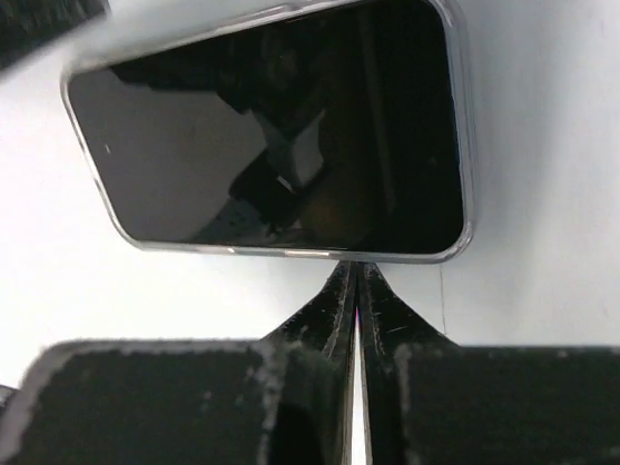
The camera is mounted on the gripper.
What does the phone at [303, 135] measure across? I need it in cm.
roughly 7.8 cm

